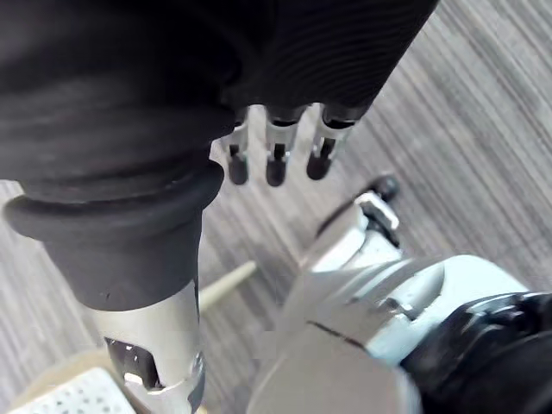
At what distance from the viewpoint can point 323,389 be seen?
111 millimetres

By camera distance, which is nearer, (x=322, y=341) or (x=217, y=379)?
(x=322, y=341)

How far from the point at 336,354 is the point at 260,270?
0.475 m

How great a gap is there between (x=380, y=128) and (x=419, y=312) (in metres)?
0.472

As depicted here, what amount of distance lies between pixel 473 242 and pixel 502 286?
0.427m

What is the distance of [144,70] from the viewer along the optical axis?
4.0 centimetres

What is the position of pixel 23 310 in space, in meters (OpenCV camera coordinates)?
(-0.836, 0.316, 0.879)

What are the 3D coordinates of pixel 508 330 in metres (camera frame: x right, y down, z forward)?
(0.095, 0.045, 0.101)

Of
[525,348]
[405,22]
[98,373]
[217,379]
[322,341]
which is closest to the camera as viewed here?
[405,22]

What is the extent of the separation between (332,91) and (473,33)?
60.3 centimetres

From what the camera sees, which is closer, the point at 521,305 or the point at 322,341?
the point at 521,305

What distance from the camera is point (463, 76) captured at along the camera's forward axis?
1.542ft

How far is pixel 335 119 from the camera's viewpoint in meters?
0.116

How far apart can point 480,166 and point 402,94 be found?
19.5 cm

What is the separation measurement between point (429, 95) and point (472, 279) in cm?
48.2

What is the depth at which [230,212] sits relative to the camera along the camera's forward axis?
0.609 m

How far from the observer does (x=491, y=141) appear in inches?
18.30

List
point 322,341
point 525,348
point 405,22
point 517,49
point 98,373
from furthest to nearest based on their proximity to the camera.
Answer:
point 517,49, point 98,373, point 322,341, point 525,348, point 405,22

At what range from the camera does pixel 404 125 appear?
1.638 ft

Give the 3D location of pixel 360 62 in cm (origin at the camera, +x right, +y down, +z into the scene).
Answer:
(2.4, -4.0, 6.7)

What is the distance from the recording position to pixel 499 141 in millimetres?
461

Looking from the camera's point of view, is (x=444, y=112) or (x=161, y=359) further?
(x=444, y=112)

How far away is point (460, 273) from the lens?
13.4cm
